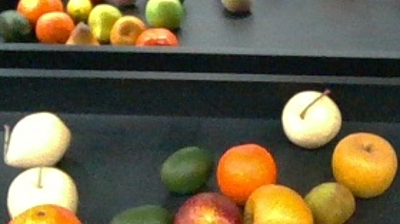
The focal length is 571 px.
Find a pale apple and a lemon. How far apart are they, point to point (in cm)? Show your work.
Pale apple: pixel (40, 188), depth: about 69.0 cm
Lemon: pixel (105, 16), depth: about 125.7 cm
Offset across the image: about 31.8 cm
Depth offset = 125.7 - 69.0 = 56.7 cm
Straight-line distance = sqrt(offset across the image^2 + depth offset^2) = sqrt(31.8^2 + 56.7^2) = 65.0 cm
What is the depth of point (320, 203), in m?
0.717
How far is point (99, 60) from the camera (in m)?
1.062
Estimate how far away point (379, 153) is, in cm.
77.3
